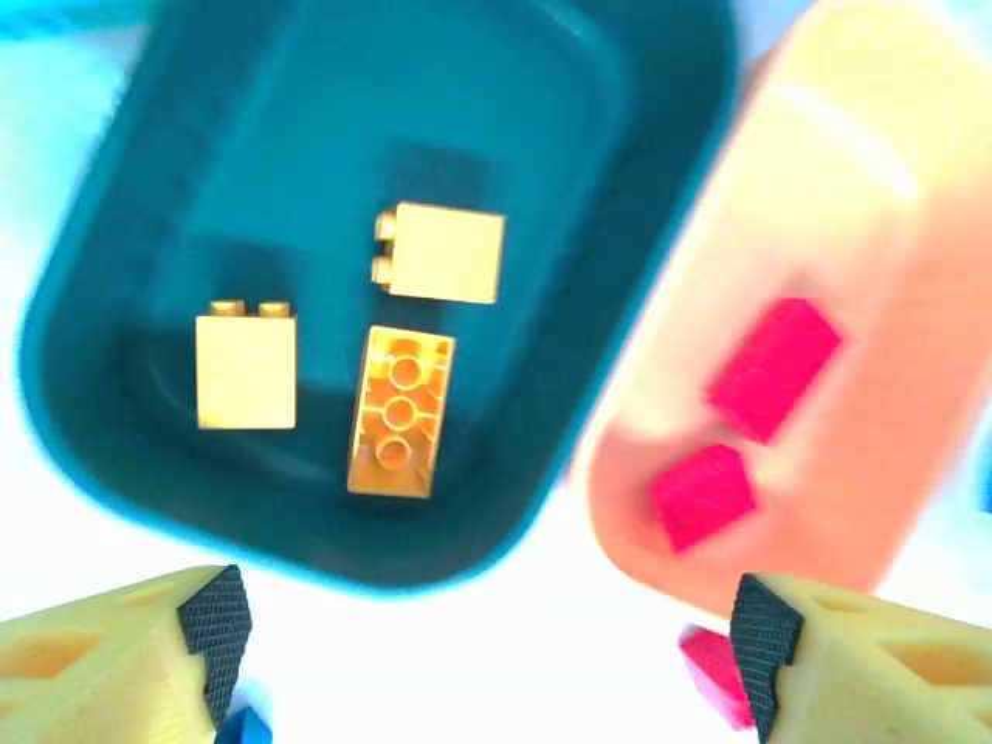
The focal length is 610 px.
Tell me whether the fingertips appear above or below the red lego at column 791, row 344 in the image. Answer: Below
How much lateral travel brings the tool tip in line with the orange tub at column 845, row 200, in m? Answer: 0.174 metres to the right
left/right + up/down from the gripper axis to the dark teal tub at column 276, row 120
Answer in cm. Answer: 8.1 centimetres to the left and 5.9 centimetres up
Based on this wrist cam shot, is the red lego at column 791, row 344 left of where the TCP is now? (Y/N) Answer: N
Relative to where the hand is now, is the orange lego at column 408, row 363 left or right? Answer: Left
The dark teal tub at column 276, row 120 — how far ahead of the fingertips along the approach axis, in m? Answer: Roughly 0.177 metres
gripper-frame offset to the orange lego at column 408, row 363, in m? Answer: 0.031 metres to the left, 0.025 metres down and 0.142 metres forward
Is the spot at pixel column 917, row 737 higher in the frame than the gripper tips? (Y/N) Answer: N
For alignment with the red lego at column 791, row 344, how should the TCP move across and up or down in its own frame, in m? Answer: 0.137 metres to the right and 0.036 metres down
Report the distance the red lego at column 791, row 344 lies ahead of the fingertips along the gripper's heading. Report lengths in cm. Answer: Roughly 18.8 centimetres
